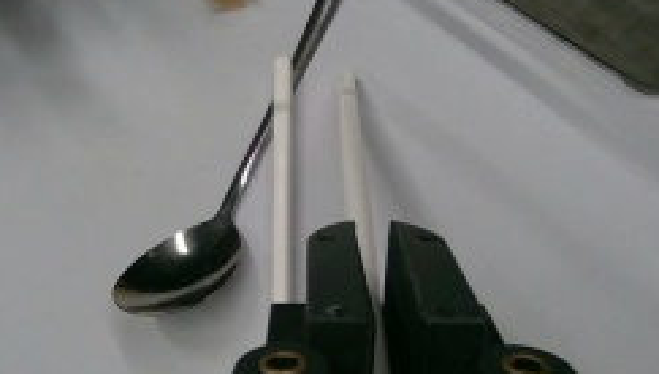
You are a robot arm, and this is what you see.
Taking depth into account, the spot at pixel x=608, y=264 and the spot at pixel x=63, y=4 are 28.3cm apart.
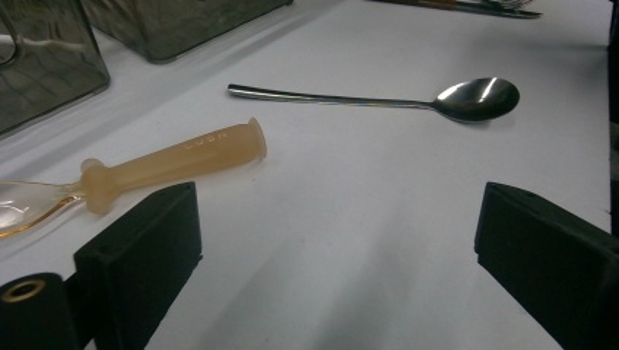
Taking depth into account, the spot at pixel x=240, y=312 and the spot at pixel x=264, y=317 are 1.0cm apart.
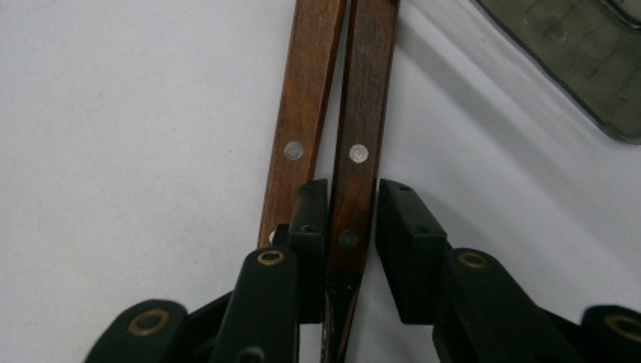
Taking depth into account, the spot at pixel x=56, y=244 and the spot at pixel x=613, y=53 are 19.6cm apart.
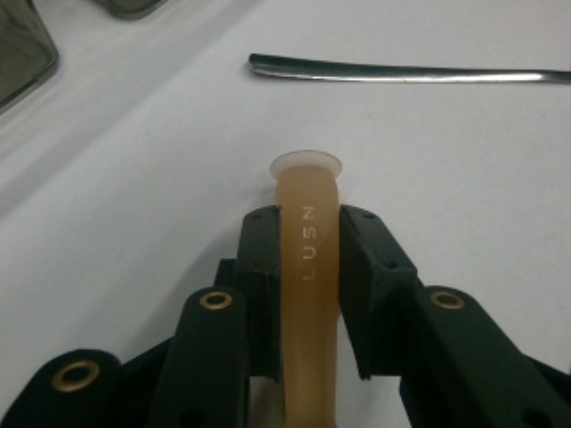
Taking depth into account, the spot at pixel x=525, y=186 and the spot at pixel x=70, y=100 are 16.3cm apart.
